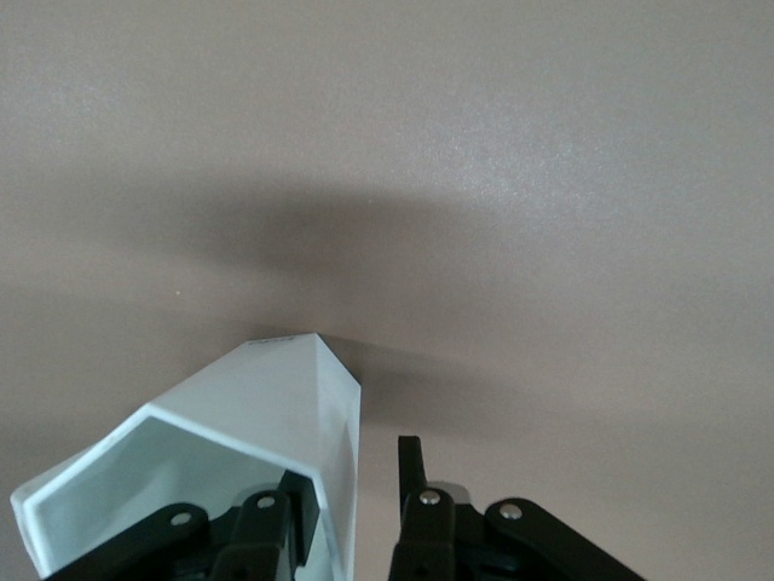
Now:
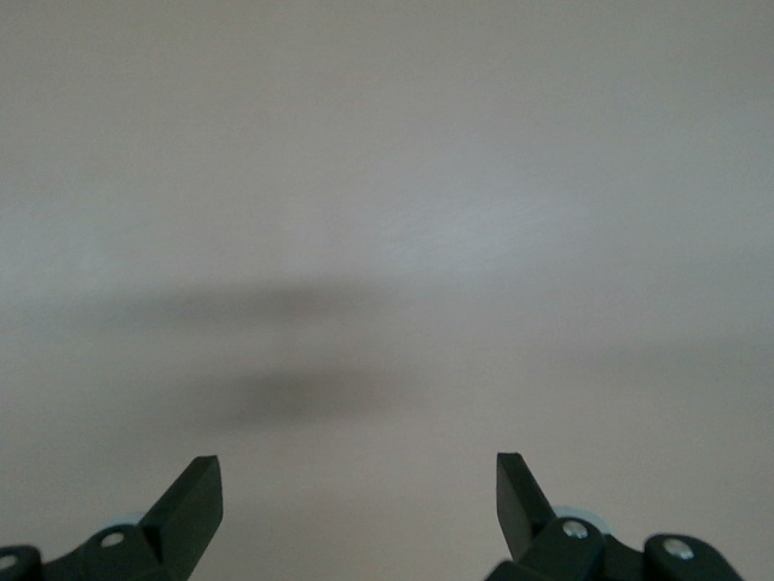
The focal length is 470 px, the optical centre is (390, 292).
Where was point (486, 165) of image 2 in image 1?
out of view
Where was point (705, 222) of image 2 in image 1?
out of view
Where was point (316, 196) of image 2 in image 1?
out of view
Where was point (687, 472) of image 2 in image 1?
[655, 533]
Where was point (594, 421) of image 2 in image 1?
[510, 403]
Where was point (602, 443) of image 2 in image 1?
[515, 445]
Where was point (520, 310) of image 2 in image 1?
[419, 151]
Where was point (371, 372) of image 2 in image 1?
[116, 207]
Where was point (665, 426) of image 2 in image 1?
[641, 445]
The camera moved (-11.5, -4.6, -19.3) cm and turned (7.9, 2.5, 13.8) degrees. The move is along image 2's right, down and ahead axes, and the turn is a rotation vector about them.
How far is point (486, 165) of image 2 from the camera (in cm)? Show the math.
Match in image 1: out of view, so can't triangulate
Depth by eye: about 37.8 cm
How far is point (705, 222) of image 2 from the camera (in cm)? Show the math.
Match in image 1: out of view, so can't triangulate
Depth by eye: about 38.2 cm
